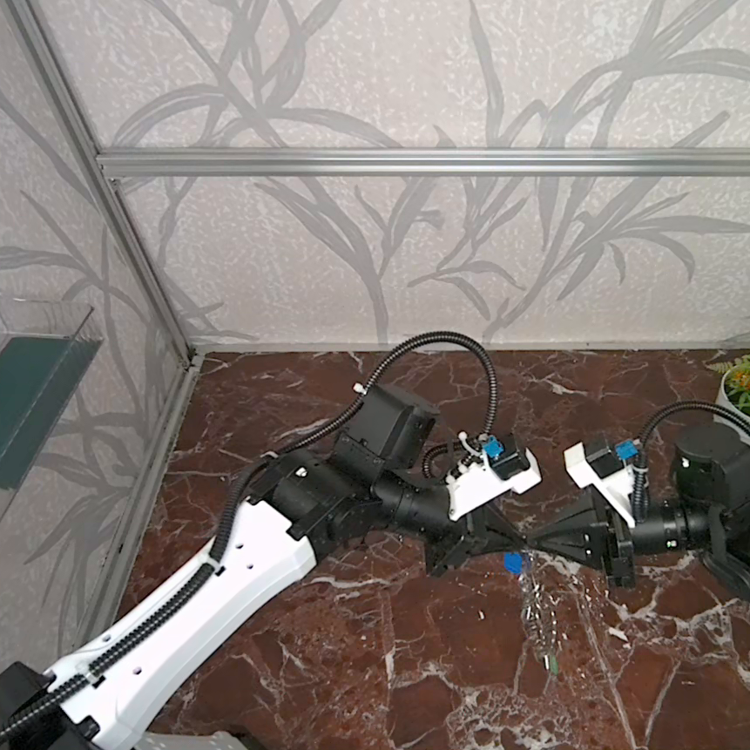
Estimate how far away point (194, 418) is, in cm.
114.7
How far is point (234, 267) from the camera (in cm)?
114.3
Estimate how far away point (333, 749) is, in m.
0.797
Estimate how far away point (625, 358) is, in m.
1.234
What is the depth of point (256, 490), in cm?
50.4
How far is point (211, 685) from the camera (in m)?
0.847
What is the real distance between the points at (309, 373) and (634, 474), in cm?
76.1
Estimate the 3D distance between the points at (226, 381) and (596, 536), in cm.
82.7
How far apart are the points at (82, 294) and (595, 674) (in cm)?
92.9
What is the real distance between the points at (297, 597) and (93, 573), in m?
0.335
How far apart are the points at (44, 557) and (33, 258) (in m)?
0.408
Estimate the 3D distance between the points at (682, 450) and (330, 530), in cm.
31.9
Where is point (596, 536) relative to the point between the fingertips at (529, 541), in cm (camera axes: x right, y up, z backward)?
6.1, 1.3, 3.9
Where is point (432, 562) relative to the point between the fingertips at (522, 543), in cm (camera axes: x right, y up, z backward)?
-9.1, -0.5, 5.7
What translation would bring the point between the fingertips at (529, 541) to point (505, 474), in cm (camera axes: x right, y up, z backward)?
-3.0, 7.8, 8.1
